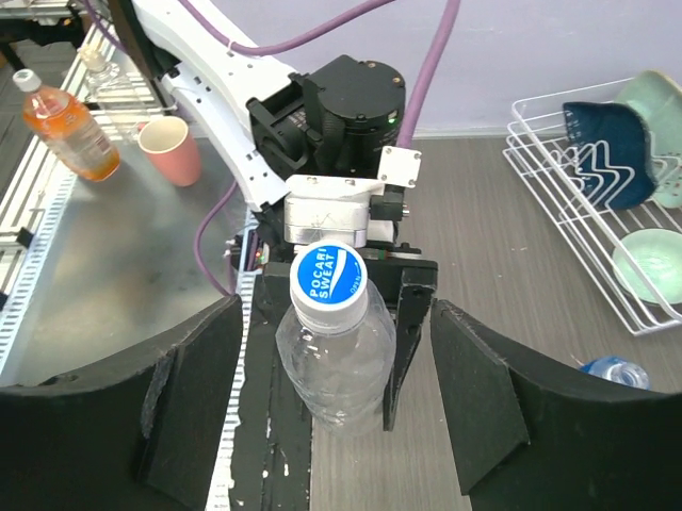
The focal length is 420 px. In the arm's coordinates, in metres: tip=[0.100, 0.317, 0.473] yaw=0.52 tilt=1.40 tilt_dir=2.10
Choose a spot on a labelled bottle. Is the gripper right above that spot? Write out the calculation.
Labelled bottle: pixel (335, 335)
Going straight down, the gripper lands at: (335, 310)
Error right in the picture ≈ 0.000 m
Error up in the picture ≈ -0.001 m
Picture right, in the arm's axes = (cos(yaw), sin(yaw)) = (cos(0.52), sin(0.52)) = (0.868, 0.497)
Picture up, in the arm's axes = (-sin(yaw), cos(yaw)) = (-0.497, 0.868)
Move = error right × picture right + error up × picture up = 0.000 × (0.868, 0.497) + (-0.001) × (-0.497, 0.868) = (0.000, -0.001) m
Target = tip + move = (0.100, 0.317) + (0.000, -0.001) = (0.100, 0.316) m
Length of the move = √(0.000² + (-0.001)²) = 0.001 m
Lined up (within 0.02 m)? 0.001 < 0.02, so yes
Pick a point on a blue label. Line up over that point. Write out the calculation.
Blue label: pixel (330, 270)
Going straight down, the gripper lands at: (335, 310)
Error right in the picture ≈ -0.001 m
Error up in the picture ≈ 0.014 m
Picture right, in the arm's axes = (cos(yaw), sin(yaw)) = (cos(0.52), sin(0.52)) = (0.868, 0.497)
Picture up, in the arm's axes = (-sin(yaw), cos(yaw)) = (-0.497, 0.868)
Move = error right × picture right + error up × picture up = -0.001 × (0.868, 0.497) + 0.014 × (-0.497, 0.868) = (-0.008, 0.012) m
Target = tip + move = (0.100, 0.317) + (-0.008, 0.012) = (0.092, 0.329) m
Length of the move = √((-0.008)² + 0.012²) = 0.014 m
Already lined up (within 0.02 m)? 0.014 < 0.02, so yes
